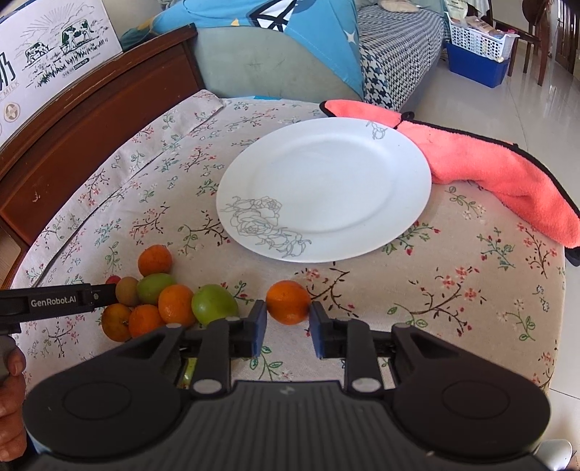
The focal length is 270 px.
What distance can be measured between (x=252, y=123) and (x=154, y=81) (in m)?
0.210

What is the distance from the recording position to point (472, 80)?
3.608ft

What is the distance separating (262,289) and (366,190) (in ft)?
0.415

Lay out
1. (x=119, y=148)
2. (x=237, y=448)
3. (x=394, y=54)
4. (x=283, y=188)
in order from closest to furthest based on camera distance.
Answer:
(x=237, y=448)
(x=283, y=188)
(x=119, y=148)
(x=394, y=54)

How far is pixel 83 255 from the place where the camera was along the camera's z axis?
0.272m

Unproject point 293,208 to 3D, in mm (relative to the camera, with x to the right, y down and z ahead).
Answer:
(6, -32, 239)

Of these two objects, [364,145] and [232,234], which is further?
[364,145]

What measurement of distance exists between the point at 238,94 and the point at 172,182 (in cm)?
26.4

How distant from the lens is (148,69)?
1.147 feet

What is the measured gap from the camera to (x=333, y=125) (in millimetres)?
295

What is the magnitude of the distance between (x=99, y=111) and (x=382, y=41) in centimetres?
61.6

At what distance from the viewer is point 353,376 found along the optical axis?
0.061m

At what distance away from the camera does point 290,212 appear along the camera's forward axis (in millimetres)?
236

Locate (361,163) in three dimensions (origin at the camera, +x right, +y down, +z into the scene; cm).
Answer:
(7.6, -8.1, 25.5)

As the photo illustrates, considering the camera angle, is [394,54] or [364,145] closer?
[364,145]

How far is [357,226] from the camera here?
0.205 metres

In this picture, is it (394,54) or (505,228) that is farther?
(394,54)

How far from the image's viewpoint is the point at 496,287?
0.161 m

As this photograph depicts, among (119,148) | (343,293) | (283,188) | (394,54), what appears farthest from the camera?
(394,54)

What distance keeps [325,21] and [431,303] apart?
0.370 m

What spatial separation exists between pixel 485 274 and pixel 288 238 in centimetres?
16.3

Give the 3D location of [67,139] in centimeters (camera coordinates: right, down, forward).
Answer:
(-32.7, -15.7, 28.1)

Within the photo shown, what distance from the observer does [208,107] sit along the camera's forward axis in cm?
42.7
